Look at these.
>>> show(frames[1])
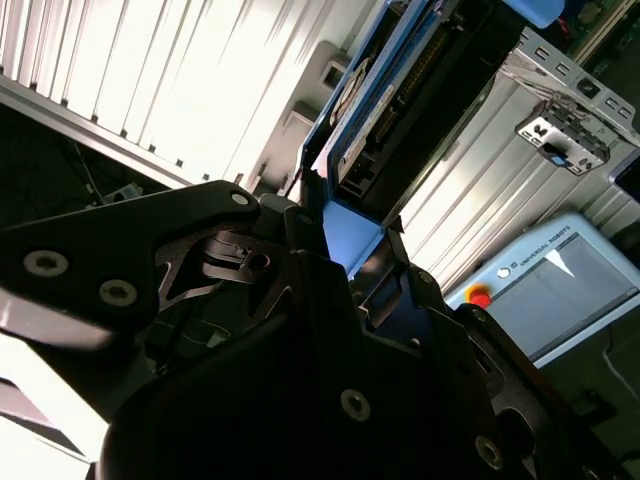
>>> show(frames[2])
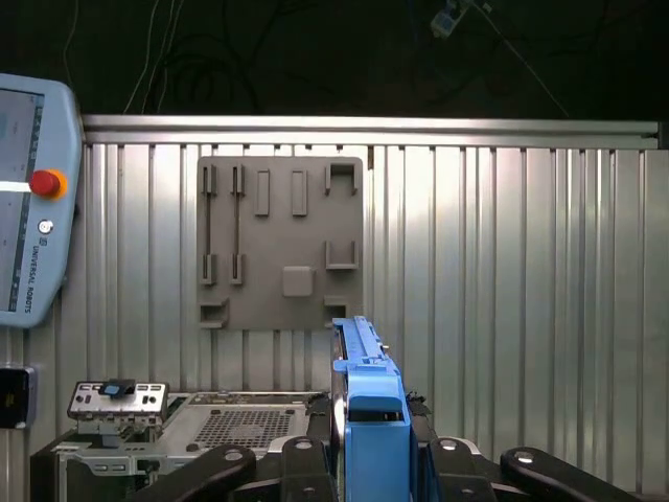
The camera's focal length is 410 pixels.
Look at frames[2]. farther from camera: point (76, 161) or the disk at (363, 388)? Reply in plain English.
Point (76, 161) is farther.
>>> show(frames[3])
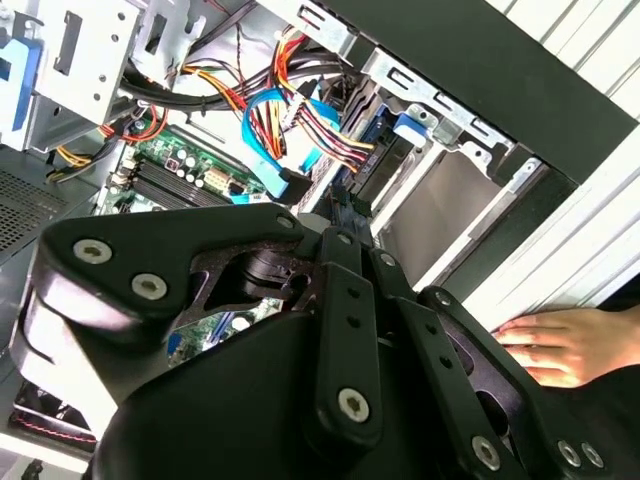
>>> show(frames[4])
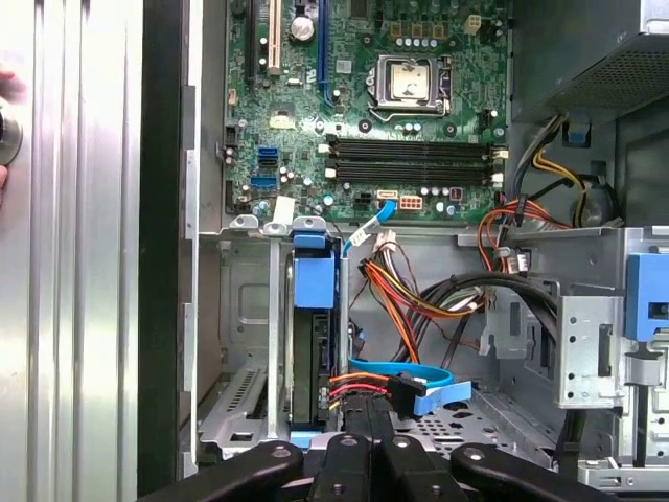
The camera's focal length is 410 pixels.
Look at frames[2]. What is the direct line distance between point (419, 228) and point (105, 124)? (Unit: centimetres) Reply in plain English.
Approximately 42.3 centimetres.
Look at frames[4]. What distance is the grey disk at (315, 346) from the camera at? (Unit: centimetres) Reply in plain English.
Roughly 22.8 centimetres from the viewpoint.
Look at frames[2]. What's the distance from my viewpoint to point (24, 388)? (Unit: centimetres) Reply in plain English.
50.9 centimetres, roughly.
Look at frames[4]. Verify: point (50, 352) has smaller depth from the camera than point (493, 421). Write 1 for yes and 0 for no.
0
